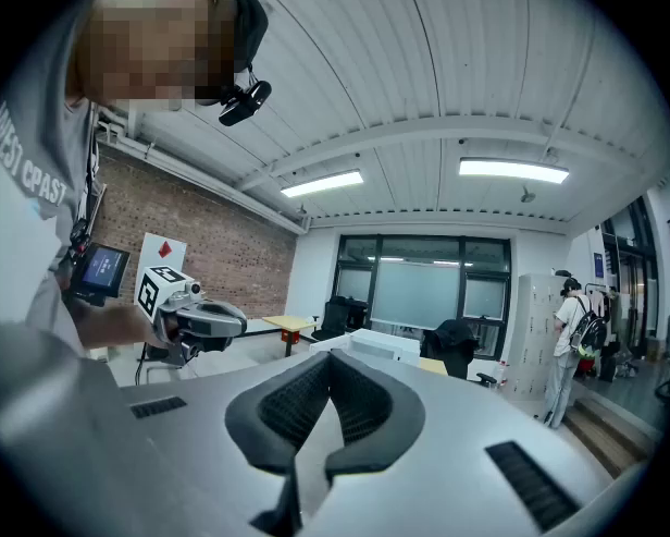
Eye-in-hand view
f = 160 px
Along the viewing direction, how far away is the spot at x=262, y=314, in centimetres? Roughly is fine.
Roughly 359 centimetres.
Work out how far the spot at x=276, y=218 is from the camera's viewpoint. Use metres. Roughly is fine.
Approximately 3.34 metres.
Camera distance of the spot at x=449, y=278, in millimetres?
Depth: 2951 millimetres.
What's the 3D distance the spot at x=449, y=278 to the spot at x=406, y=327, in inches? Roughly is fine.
About 53 inches apart.
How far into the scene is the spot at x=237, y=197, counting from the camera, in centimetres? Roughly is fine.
Maybe 250 centimetres.
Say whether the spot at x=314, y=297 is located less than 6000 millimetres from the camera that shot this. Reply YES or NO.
YES
